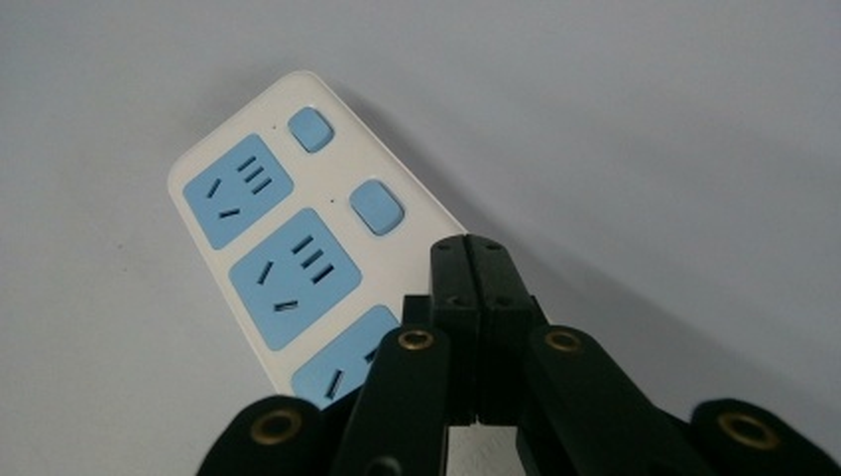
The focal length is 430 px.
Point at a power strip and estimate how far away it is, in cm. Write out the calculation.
Location: (288, 246)
Opposite edges: (232, 307), (390, 155)
Size in pixels = sqrt((390 - 232)^2 + (307 - 155)^2) = 219 px
Real size: about 6.8 cm
Depth = focal length * real size / size in pixels = 430 * 6.8 / 219 = 13.4 cm
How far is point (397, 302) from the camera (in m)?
0.12
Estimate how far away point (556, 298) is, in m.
0.14
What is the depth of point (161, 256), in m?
0.18
